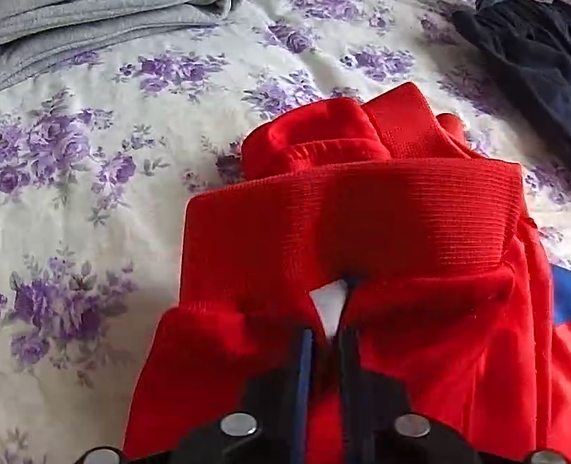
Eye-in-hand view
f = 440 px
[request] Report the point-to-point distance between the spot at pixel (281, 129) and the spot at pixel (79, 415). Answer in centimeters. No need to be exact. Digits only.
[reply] 15
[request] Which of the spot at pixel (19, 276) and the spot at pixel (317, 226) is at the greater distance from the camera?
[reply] spot at pixel (19, 276)
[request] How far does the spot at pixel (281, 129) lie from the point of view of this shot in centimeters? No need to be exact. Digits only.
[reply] 20
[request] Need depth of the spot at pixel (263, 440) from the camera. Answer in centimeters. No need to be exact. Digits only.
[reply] 7
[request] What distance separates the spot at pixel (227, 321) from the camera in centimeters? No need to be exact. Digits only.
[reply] 13
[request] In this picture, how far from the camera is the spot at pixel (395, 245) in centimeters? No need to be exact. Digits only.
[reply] 13
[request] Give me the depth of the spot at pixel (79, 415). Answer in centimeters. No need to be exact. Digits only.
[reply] 14
